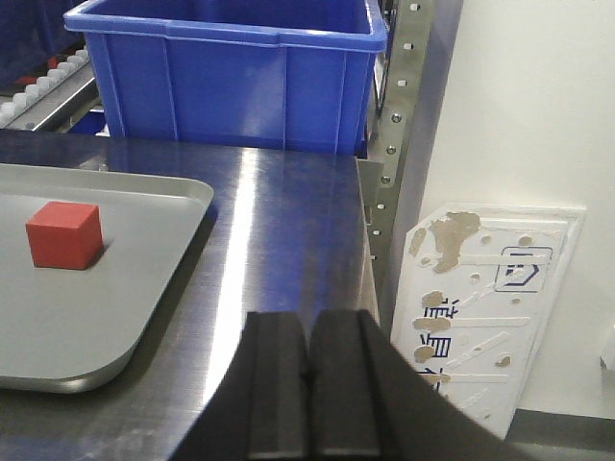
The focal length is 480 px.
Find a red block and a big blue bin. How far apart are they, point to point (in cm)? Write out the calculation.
Red block: pixel (64, 235), depth ~ 32.3 cm
Big blue bin: pixel (272, 74), depth ~ 54.5 cm
Gap across the image ~ 21.3 cm
Depth gap = 54.5 - 32.3 = 22.2 cm
Straight-line distance = sqrt(gap across the image**2 + depth gap**2) = sqrt(21.3**2 + 22.2**2) = 30.8 cm
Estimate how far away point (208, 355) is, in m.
0.29
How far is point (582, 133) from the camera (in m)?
0.79
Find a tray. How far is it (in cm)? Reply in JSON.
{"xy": [73, 324], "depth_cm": 29.9}
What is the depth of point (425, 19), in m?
0.65
